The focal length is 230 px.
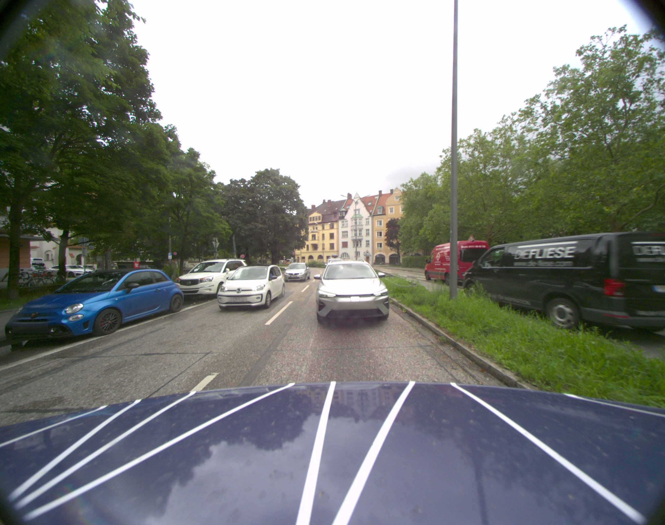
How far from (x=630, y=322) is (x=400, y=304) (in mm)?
4572

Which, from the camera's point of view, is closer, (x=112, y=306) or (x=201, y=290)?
(x=112, y=306)

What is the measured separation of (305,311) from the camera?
7764 mm

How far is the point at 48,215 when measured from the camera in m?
10.00

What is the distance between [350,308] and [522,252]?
4689 mm

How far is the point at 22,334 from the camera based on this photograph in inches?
175

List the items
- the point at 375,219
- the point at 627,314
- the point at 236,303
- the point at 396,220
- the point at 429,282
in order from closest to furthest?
the point at 627,314
the point at 236,303
the point at 429,282
the point at 396,220
the point at 375,219

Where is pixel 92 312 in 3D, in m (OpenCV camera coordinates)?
(-5.19, 1.03, 5.02)

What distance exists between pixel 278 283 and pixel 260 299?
6.83 ft

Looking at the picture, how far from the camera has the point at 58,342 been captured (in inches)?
180

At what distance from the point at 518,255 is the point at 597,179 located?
10744 mm

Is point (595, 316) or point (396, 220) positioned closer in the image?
point (595, 316)

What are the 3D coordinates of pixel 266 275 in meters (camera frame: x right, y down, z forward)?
(-2.39, 0.38, 8.31)

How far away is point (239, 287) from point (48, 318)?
3.96 meters

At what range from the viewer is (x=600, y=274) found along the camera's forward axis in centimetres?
405

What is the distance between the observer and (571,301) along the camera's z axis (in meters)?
4.49

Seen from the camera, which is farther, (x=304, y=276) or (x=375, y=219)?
(x=375, y=219)

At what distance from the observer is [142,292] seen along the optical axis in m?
6.36

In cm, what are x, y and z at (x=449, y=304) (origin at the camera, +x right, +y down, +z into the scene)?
(281, 96, 566)

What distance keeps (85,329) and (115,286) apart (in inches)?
93.3

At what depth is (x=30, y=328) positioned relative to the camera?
14.8 ft

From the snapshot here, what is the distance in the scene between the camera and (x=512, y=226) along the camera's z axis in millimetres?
25033

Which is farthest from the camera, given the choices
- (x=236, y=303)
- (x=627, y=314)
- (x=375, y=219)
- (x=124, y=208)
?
(x=375, y=219)
